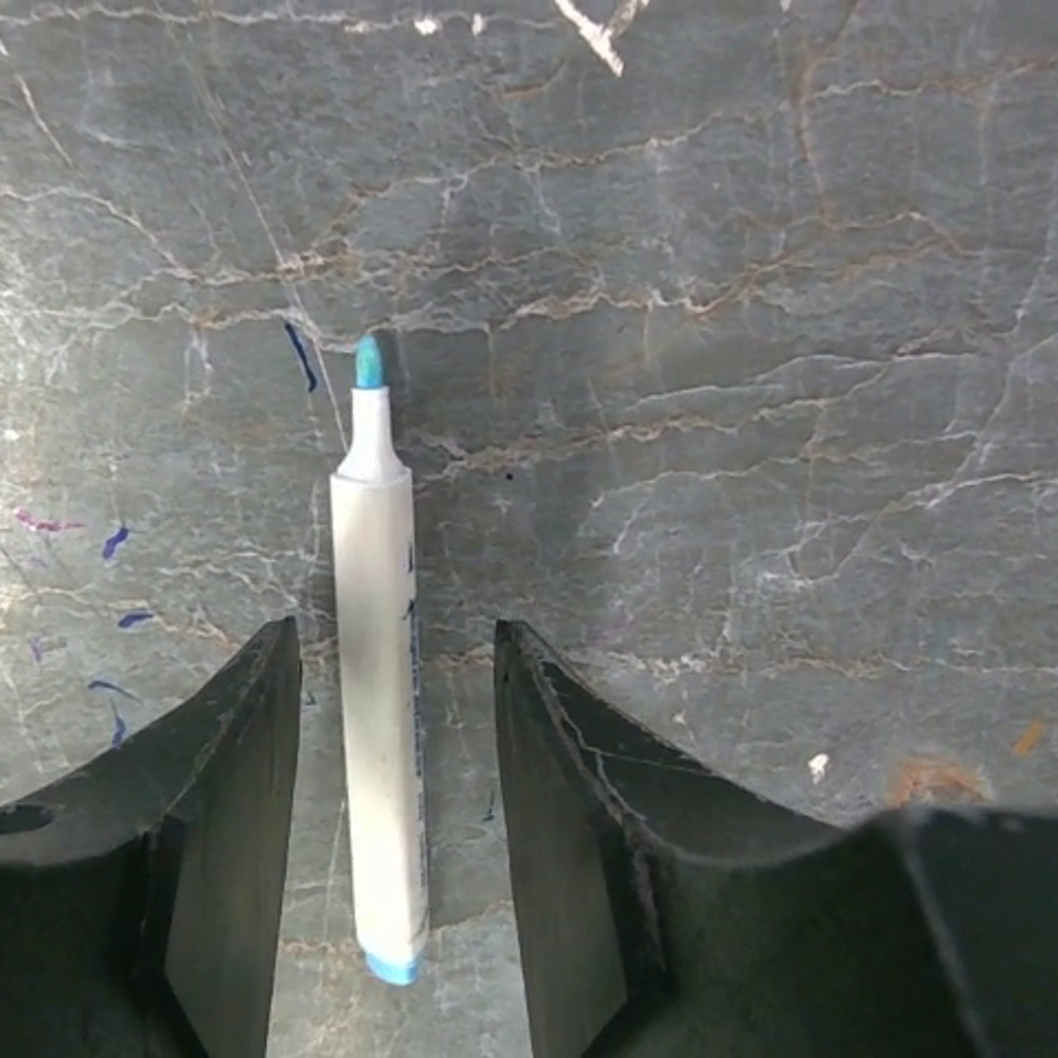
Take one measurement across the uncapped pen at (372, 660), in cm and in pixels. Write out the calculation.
Real size ≈ 1.2 cm
Opposite edges: (340, 661), (415, 659)
Size in pixels = √((415 − 340)² + (661 − 659)²) = 75 px
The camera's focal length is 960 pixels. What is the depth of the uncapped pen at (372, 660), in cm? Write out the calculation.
Depth = focal length × real size ÷ size in pixels = 960 × 1.2 ÷ 75 = 15.4 cm
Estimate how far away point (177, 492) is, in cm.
15.1
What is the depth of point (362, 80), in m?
0.134
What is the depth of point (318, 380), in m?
0.147
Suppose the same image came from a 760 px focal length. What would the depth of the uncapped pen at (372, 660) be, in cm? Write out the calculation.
Depth = focal length × real size ÷ size in pixels = 760 × 1.2 ÷ 75 = 12.2 cm
